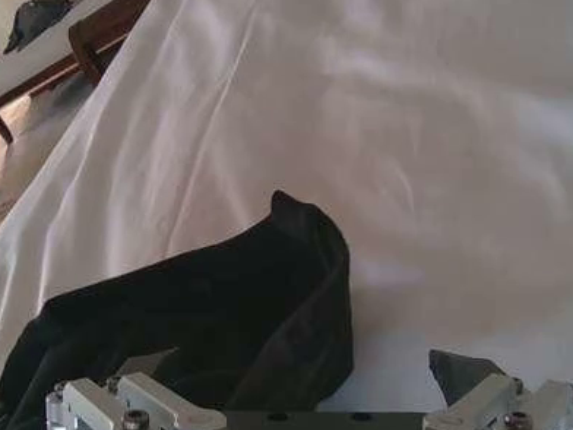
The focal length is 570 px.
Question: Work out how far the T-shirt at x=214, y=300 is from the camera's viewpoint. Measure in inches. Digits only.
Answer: 12.1

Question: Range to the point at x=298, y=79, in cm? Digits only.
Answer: 48.1

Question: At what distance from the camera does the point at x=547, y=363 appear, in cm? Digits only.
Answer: 21.1

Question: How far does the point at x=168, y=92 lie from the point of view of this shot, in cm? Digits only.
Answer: 63.5

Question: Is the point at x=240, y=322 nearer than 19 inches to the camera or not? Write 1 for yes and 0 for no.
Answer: 1

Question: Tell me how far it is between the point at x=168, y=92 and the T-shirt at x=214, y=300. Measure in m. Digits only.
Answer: 0.385

